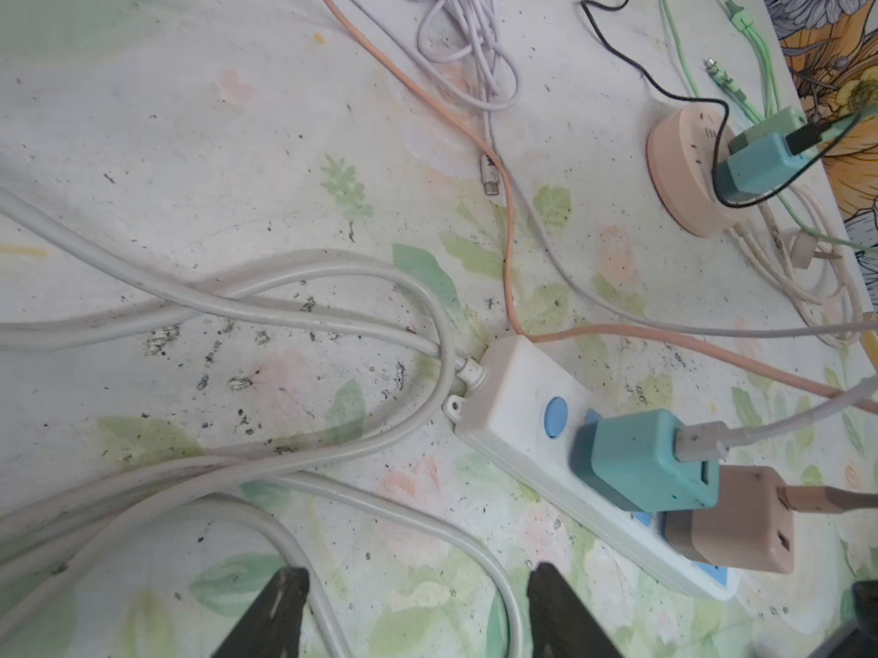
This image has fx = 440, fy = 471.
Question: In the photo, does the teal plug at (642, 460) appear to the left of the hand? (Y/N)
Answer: N.

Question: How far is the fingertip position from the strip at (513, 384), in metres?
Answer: 0.123 metres.

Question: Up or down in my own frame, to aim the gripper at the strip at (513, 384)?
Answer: Down.

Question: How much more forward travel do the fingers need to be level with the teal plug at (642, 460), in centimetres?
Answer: 7.7 centimetres.

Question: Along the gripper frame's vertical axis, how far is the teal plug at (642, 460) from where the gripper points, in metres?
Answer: Down: 0.032 metres.

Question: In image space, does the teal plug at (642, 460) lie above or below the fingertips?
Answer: Above.

